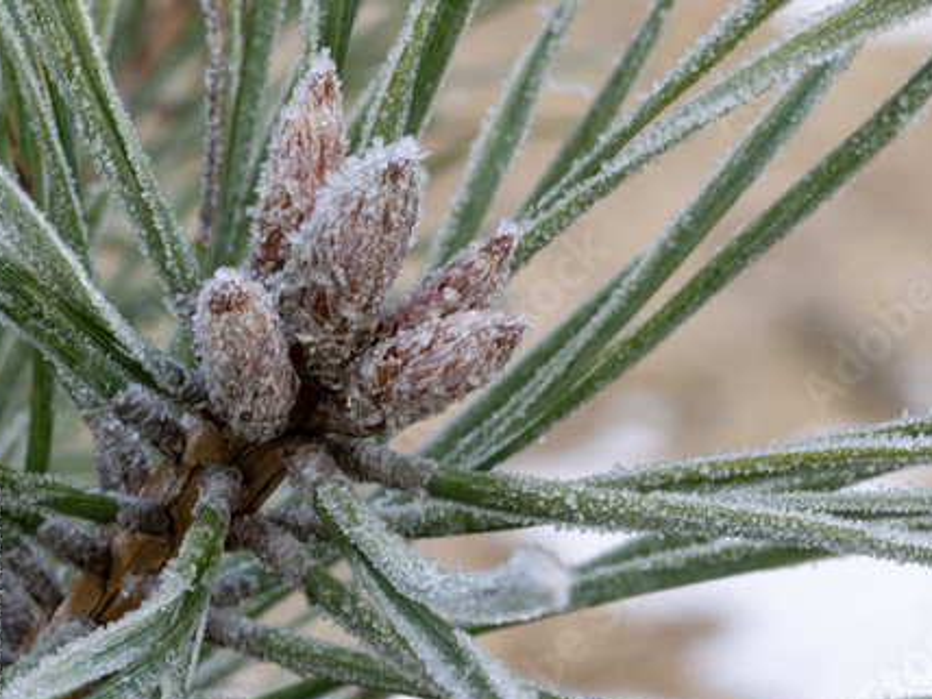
the bud cluster - width - 18mm
